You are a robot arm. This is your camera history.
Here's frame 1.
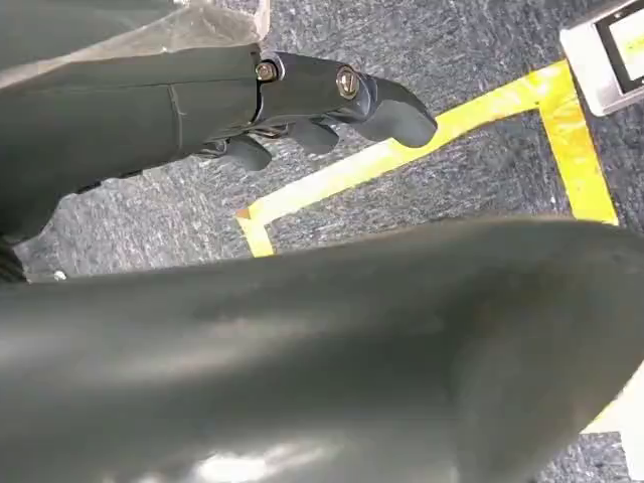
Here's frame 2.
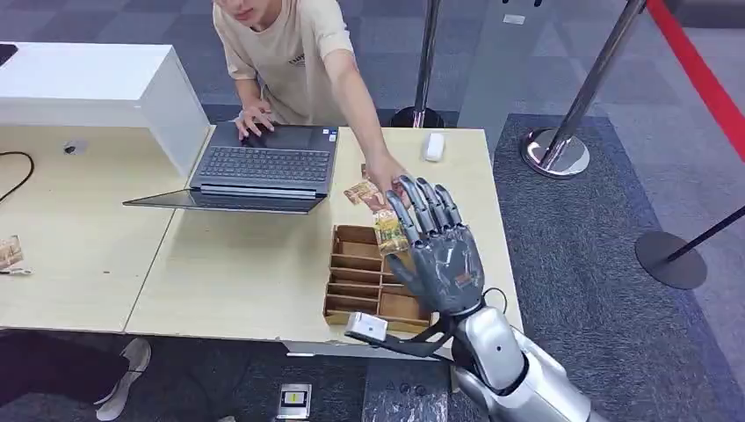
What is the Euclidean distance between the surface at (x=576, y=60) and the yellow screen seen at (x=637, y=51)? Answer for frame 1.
0.061m.
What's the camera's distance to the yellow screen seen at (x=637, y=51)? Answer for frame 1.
0.501m.
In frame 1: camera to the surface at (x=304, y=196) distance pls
0.720m.
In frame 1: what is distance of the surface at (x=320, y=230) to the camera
0.719m.
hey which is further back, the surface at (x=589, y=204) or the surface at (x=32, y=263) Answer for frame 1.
The surface at (x=32, y=263).
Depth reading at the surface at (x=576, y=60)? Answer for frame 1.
0.526m.
